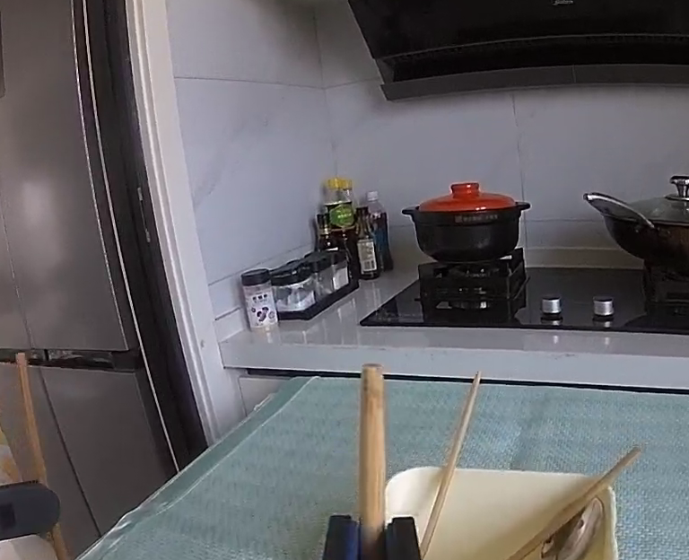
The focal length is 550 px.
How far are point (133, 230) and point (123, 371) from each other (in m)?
0.319

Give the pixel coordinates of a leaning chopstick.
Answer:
(454, 456)

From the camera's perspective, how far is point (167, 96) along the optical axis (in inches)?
35.95

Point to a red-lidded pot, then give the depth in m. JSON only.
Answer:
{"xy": [467, 218], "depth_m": 1.007}

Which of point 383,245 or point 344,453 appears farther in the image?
point 383,245

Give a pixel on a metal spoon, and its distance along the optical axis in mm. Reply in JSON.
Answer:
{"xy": [575, 537], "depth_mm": 323}

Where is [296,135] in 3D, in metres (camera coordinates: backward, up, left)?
(-1.307, 0.352, 0.116)

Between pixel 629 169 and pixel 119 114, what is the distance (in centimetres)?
107.7

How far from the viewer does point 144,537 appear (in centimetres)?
53.9

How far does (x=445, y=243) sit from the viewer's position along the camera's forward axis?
3.452 ft

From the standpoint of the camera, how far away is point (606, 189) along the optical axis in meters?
1.187

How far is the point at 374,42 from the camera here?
46.70 inches

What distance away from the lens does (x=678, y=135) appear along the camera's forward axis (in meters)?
1.077

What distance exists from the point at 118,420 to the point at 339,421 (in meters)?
0.646

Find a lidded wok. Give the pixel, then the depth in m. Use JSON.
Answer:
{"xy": [678, 227], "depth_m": 0.778}

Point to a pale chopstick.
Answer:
(373,465)

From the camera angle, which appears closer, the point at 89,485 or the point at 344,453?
the point at 344,453

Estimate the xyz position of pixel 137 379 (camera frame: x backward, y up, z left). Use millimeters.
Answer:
(-1072, -192, 429)

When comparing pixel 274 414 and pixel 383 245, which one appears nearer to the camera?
pixel 274 414

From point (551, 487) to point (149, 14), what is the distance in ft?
3.105

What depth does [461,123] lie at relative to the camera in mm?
1304

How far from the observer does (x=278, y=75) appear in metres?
1.235
